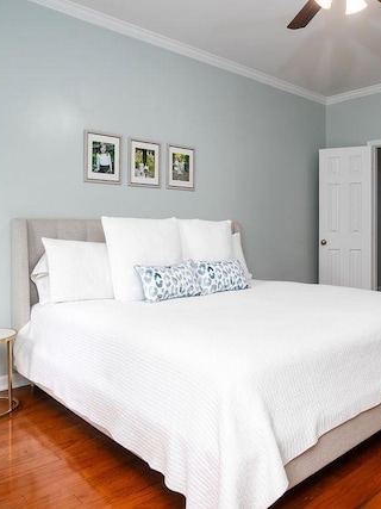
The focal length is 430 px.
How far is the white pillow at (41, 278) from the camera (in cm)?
281.4
